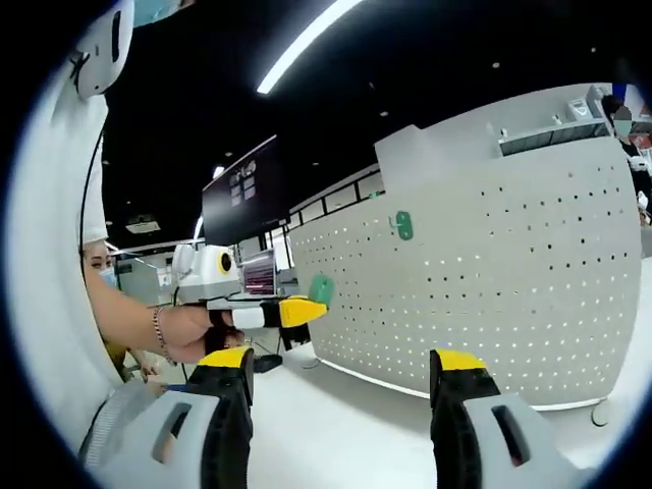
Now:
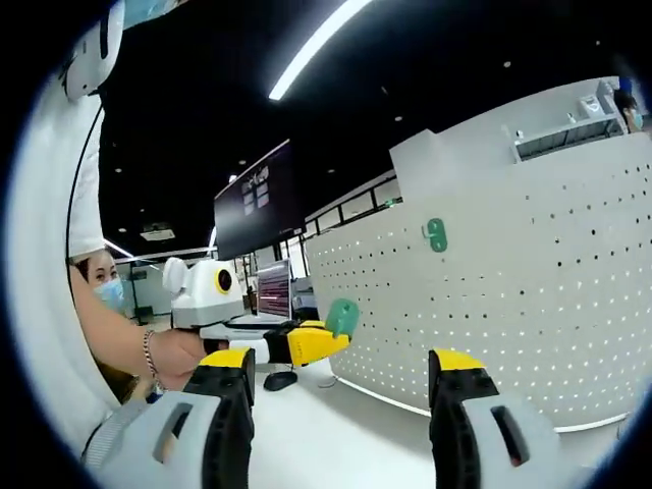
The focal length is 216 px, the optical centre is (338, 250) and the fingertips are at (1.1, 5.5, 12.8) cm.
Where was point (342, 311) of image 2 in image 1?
[321, 286]
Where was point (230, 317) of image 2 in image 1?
[230, 293]
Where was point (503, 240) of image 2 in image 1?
[465, 231]
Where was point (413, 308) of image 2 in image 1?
[385, 290]
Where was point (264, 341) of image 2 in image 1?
[260, 309]
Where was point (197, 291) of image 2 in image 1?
[204, 270]
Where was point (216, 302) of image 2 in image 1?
[219, 280]
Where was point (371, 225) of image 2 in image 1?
[348, 217]
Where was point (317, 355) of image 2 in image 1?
[301, 319]
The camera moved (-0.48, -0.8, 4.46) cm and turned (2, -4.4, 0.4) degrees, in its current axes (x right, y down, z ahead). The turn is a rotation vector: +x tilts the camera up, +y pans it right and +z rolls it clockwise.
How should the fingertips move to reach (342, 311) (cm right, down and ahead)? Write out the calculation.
In image 1: (321, 286)
Lens distortion: too large to triangulate
Depth ≈ 17.2 cm
Right of the camera = (x − centre x) × depth / focal length = (342 − 338) × 17.2 / 216 = 0.3 cm
Down from the camera = (y − centre y) × depth / focal length = (311 − 250) × 17.2 / 216 = 4.9 cm
From the fingertips = (right, down, depth) − fingertips = (0.3, 4.9, 17.2) − (1.1, 5.5, 12.8) = (-0.8, -0.6, 4.4) cm
Between the fingers? no
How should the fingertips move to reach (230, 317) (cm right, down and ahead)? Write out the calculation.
In image 1: (230, 293)
Lens distortion: too large to triangulate
Depth ≈ 19.9 cm
Right of the camera ≈ -11.3 cm
Down from the camera ≈ 7.0 cm
From the fingertips = (right, down, depth) − fingertips = (-11.3, 7.0, 19.9) − (1.1, 5.5, 12.8) = (-12.4, 1.5, 7.1) cm
Between the fingers? no
